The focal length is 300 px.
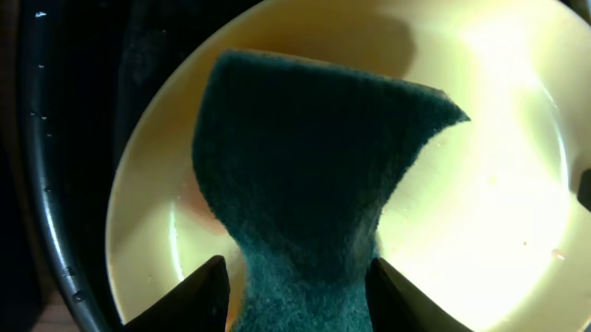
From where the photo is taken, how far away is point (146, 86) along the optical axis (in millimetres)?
97

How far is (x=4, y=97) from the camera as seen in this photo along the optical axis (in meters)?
0.09

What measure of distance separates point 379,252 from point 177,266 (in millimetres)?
81

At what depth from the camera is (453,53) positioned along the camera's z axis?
4.04 inches

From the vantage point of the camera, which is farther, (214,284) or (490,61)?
(490,61)

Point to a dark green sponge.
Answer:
[322, 175]

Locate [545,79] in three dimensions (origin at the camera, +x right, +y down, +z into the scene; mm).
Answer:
(88, -31, 105)

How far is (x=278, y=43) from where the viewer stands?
95mm

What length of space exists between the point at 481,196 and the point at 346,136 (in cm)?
7.5

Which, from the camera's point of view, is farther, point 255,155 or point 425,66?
point 425,66

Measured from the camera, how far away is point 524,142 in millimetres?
115

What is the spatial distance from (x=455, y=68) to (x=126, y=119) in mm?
114

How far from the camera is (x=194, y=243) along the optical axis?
113 mm

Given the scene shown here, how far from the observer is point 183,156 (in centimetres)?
10.3

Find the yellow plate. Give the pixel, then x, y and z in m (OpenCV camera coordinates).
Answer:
(500,184), at (0.082, 0.007, 0.120)

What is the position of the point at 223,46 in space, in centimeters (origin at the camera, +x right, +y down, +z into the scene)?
(-2.2, -3.6, 9.0)

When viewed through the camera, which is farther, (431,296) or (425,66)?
(431,296)

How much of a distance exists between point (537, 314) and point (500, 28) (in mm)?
122

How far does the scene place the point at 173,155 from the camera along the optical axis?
10.2 cm
